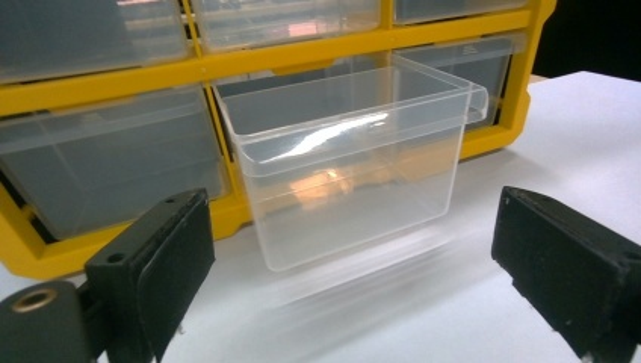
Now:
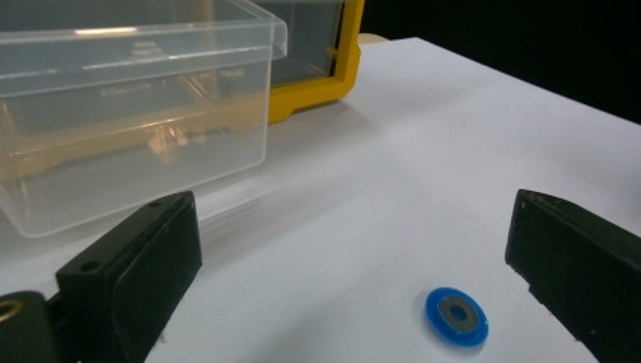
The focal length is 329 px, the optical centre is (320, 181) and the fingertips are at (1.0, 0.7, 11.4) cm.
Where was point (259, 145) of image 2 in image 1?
[440, 197]
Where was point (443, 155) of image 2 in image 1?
out of view
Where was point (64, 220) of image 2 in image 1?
[292, 257]
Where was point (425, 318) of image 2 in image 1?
out of view
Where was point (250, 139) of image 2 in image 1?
[427, 191]
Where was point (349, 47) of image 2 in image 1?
[518, 96]
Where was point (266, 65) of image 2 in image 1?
[460, 126]
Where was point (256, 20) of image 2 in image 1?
[457, 90]
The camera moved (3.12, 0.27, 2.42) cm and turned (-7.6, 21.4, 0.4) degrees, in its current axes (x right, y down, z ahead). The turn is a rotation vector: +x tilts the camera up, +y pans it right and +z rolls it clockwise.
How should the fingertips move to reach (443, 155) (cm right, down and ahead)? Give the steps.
In image 1: out of view, so can't triangulate
Depth ≈ 27.3 cm
Right of the camera = (x - centre x) · depth / focal length = (443 - 320) · 27.3 / 329 = 10.2 cm
Down from the camera = (y - centre y) · depth / focal length = (155 - 181) · 27.3 / 329 = -2.2 cm
From the fingertips = (right, down, depth) - fingertips = (10.2, -2.2, 27.3) - (1.0, 0.7, 11.4) = (9.2, -2.9, 15.9) cm
Between the fingers? no
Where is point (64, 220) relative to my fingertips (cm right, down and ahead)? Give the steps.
In image 1: (292, 257)
Lens distortion: small
Without the rotation = (292, 257) rotated by (7.6, -21.4, -0.4) degrees = (160, 218)
Parallax in x = 160 - 64 = 96 px
Pixels from centre = 160 - 320 = -160 px
Depth = (focal length · move right - pixels from centre · move ahead) / parallax = (329 · 3.12 - (-160) · 2.42) / 96 = (1026.48 - (-387.2)) / 96 = 1413.68 / 96 = 14.7 cm
Right of the camera ≈ -11.6 cm
Down from the camera ≈ 1.8 cm
From the fingertips = (right, down, depth) - fingertips = (-11.6, 1.8, 14.7) - (1.0, 0.7, 11.4) = (-12.6, 1.1, 3.3) cm
Between the fingers? no
